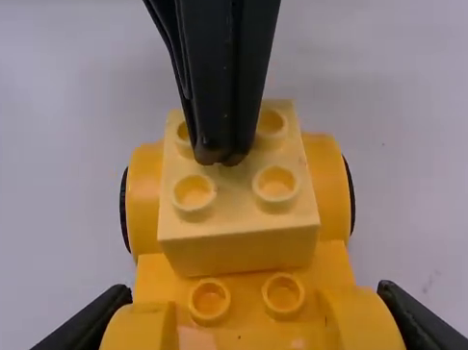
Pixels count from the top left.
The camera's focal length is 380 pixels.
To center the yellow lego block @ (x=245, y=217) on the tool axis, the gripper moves 0 cm to the left and 3 cm up.
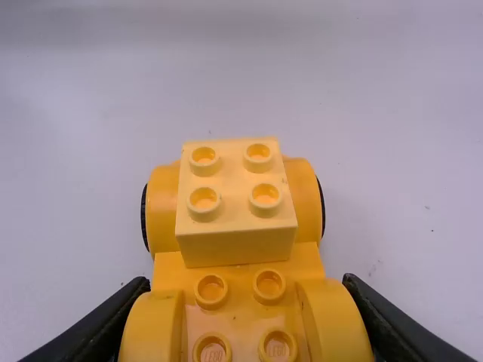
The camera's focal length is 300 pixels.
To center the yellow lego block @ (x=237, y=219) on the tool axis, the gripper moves 0 cm to the left and 3 cm up.
